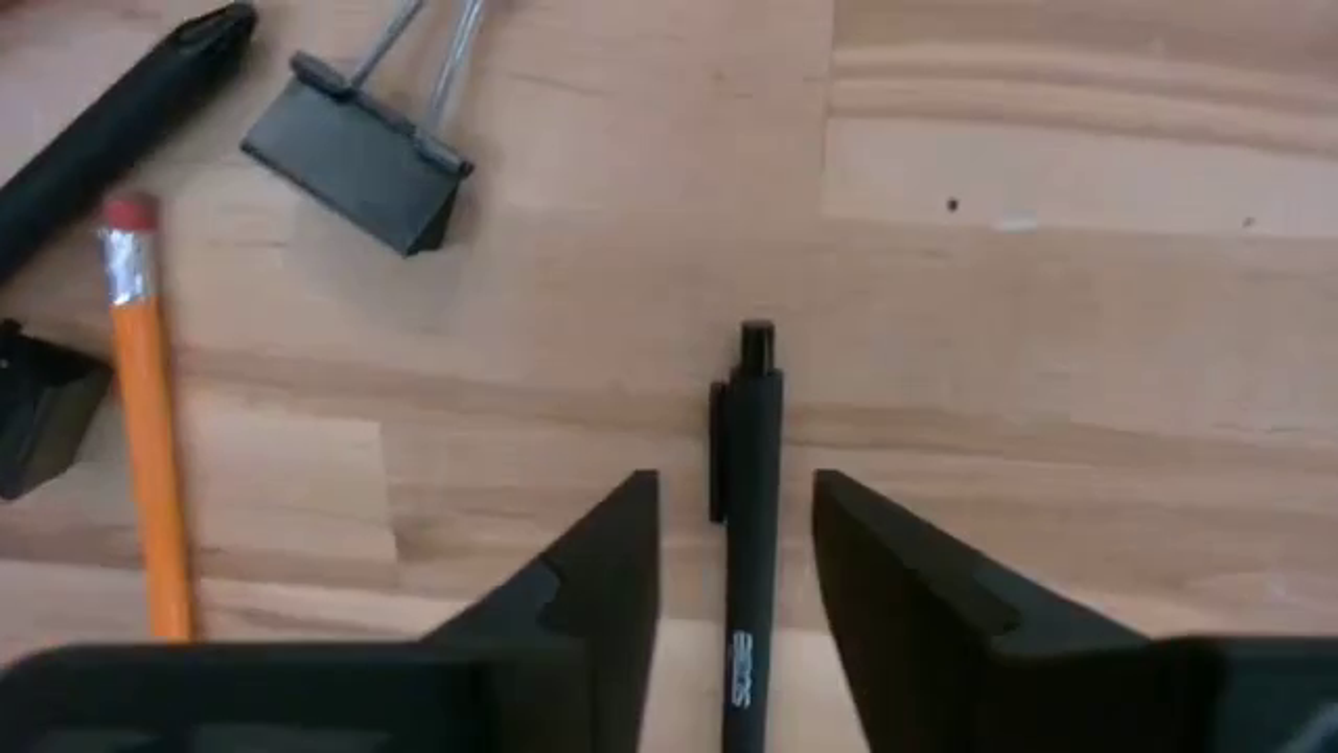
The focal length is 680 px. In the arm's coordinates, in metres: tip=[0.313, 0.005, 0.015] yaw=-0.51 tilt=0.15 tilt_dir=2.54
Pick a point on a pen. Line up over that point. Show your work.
Pen: at (749, 532)
Where the gripper would land: (754, 438)
Offset right in the image ≈ 0.000 m
Offset up in the image ≈ -0.021 m
Image right, in the arm's axes = (cos(yaw), sin(yaw)) = (cos(-0.51), sin(-0.51)) = (0.873, -0.488)
Image up, in the arm's axes = (-sin(yaw), cos(yaw)) = (0.488, 0.873)
Move = offset right * image right + offset up * image up = 0.000 * (0.873, -0.488) + (-0.021) * (0.488, 0.873) = (-0.010, -0.018) m
Goal = tip + move = (0.313, 0.005) + (-0.010, -0.018) = (0.303, -0.013) m
Length of the move = sqrt((-0.010)^2 + (-0.018)^2) = 0.021 m
Lined up to begin with (within 0.02 m)? 0.021 >= 0.02, so no
